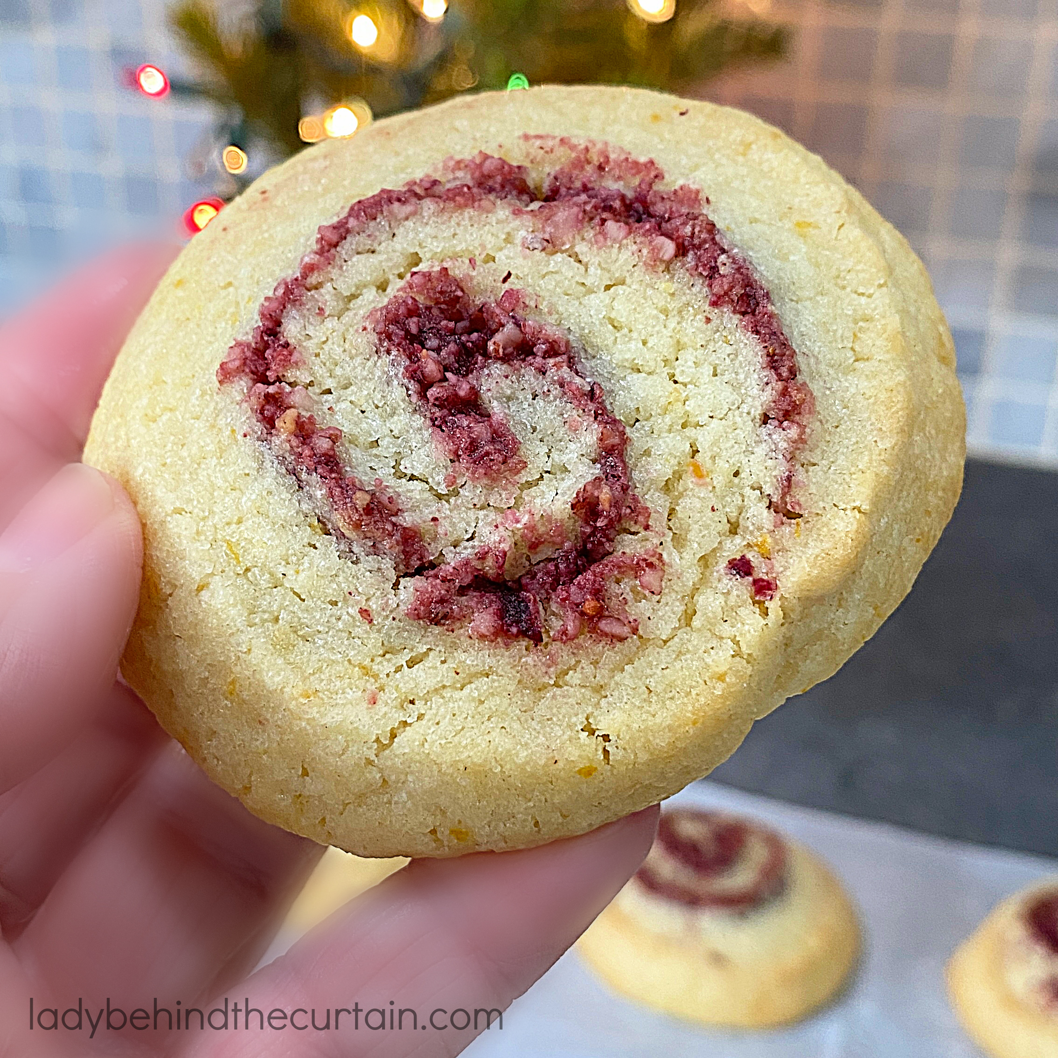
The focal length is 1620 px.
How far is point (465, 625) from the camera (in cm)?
23.6
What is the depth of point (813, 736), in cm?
41.5
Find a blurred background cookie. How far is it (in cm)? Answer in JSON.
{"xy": [726, 925], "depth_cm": 37.4}
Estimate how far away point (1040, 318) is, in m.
0.474
